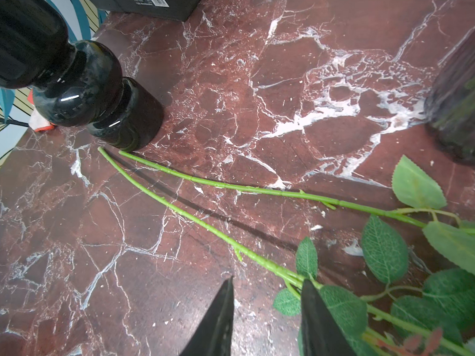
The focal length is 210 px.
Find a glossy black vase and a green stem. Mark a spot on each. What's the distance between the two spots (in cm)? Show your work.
Glossy black vase: at (83, 92), depth ≈ 22.5 cm
Green stem: at (249, 189), depth ≈ 22.6 cm
Gap in the image plane ≈ 20.5 cm
Depth gap = 22.6 - 22.5 = 0.1 cm
Distance = √(gap in the image plane² + depth gap²) = √(20.5² + 0.1²) = 20.5 cm
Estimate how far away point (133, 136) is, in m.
0.29
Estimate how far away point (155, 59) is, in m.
0.38
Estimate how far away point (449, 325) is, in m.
0.13
